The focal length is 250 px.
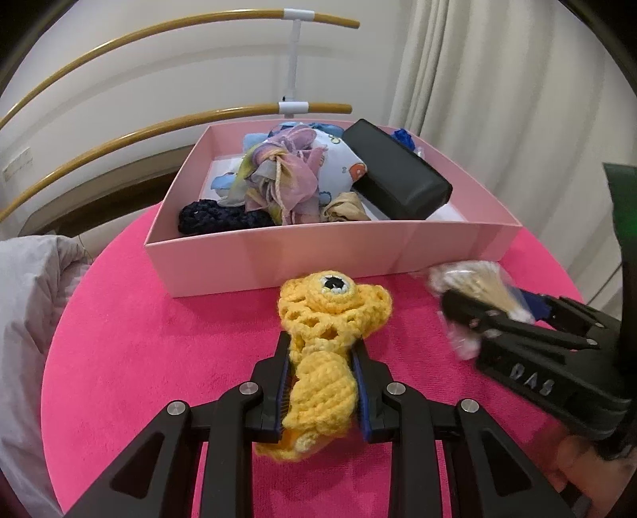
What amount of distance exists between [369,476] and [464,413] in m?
0.068

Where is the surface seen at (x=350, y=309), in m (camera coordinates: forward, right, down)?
(0.114, 0.015, 0.014)

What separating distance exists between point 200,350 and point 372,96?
5.626ft

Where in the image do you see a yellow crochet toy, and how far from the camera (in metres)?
[331,319], 0.106 metres

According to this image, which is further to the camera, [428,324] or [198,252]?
[428,324]

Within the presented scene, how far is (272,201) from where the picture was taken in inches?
6.34

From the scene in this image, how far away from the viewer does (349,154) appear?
0.610 ft

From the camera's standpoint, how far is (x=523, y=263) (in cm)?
21.1

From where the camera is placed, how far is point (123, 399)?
10.2 centimetres

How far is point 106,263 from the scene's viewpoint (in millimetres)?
165

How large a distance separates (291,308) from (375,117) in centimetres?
173.9

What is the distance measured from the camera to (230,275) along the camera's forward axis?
0.490ft

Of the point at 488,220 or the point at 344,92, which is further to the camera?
the point at 344,92

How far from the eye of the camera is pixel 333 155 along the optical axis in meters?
0.185

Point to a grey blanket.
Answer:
(32, 303)

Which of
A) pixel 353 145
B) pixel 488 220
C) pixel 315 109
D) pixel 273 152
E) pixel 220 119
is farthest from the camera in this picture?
pixel 315 109

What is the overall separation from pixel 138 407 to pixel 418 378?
0.541 ft

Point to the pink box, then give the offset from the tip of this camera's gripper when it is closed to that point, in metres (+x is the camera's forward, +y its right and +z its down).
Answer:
(331, 255), offset (0.024, 0.008, -0.049)

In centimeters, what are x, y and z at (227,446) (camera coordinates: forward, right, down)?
(5.2, -2.4, 4.4)

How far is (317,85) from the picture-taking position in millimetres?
1115
